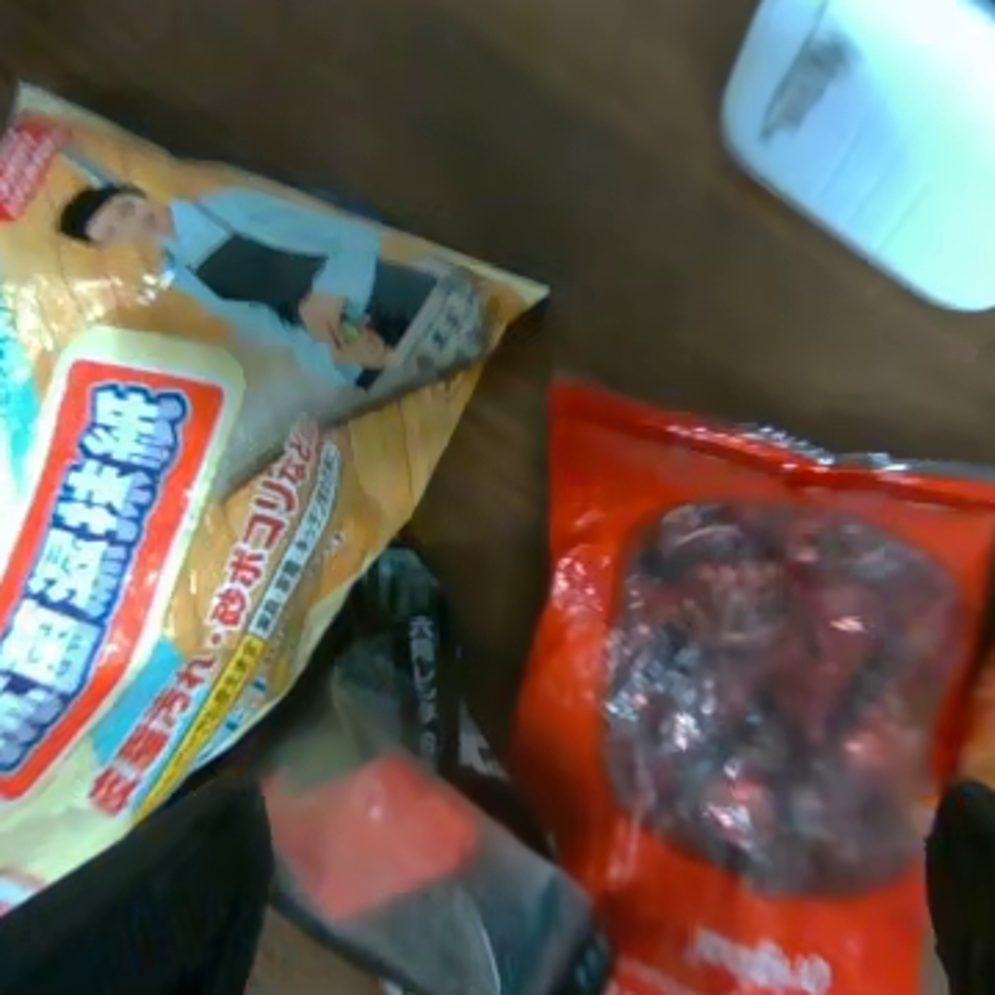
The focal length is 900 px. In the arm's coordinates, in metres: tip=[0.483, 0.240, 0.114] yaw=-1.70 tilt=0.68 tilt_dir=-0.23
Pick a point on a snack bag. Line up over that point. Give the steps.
Snack bag: pixel (733, 758)
Going straight down, the gripper lands at: (560, 775)
Gap right in the picture: about 0.034 m
Gap up in the picture: about 0.003 m
Picture right, in the arm's axes = (cos(yaw), sin(yaw)) = (cos(-1.70), sin(-1.70)) = (-0.129, -0.992)
Picture up, in the arm's axes = (-sin(yaw), cos(yaw)) = (0.992, -0.129)
Move = gap right * picture right + gap up * picture up = 0.034 * (-0.129, -0.992) + 0.003 * (0.992, -0.129) = (-0.001, -0.034) m
Goal = tip + move = (0.483, 0.240) + (-0.001, -0.034) = (0.482, 0.206) m
Length of the move = sqrt((-0.001)^2 + (-0.034)^2) = 0.034 m
Lined up before the move (within 0.02 m)? 0.034 >= 0.02, so no
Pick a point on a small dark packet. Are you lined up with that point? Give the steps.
Small dark packet: pixel (487, 941)
Going straight down, the gripper lands at: (560, 775)
Gap right in the picture: about -0.013 m
Gap up in the picture: about -0.026 m
Picture right, in the arm's axes = (cos(yaw), sin(yaw)) = (cos(-1.70), sin(-1.70)) = (-0.129, -0.992)
Picture up, in the arm's axes = (-sin(yaw), cos(yaw)) = (0.992, -0.129)
Move = gap right * picture right + gap up * picture up = -0.013 * (-0.129, -0.992) + (-0.026) * (0.992, -0.129) = (-0.024, 0.016) m
Goal = tip + move = (0.483, 0.240) + (-0.024, 0.016) = (0.459, 0.256) m
Length of the move = sqrt((-0.024)^2 + 0.016^2) = 0.029 m
Lined up (within 0.02 m)? 0.029 >= 0.02, so no
